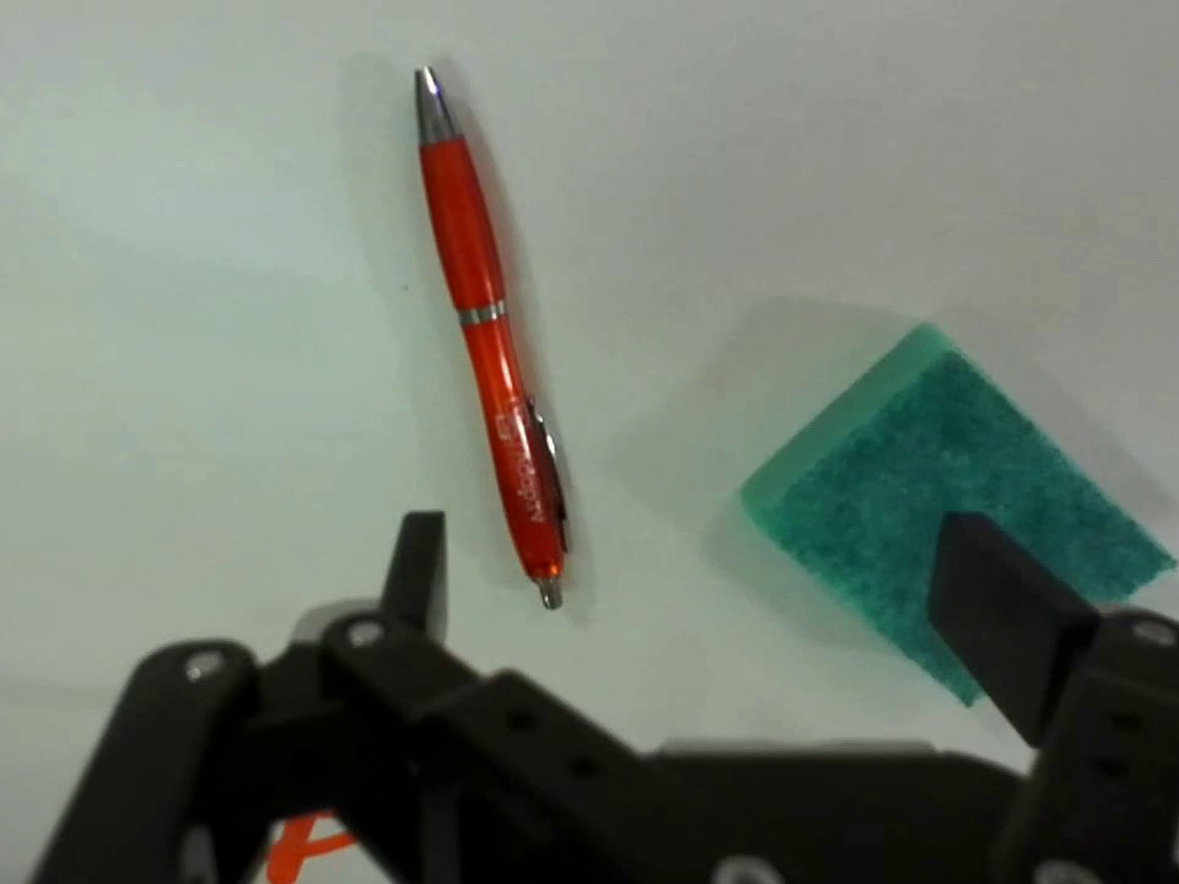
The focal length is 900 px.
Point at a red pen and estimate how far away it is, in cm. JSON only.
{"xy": [488, 356], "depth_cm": 22.0}
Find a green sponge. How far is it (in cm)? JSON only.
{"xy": [903, 492], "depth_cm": 21.6}
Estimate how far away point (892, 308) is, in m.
0.215
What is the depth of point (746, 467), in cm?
23.6
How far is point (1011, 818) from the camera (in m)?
0.077
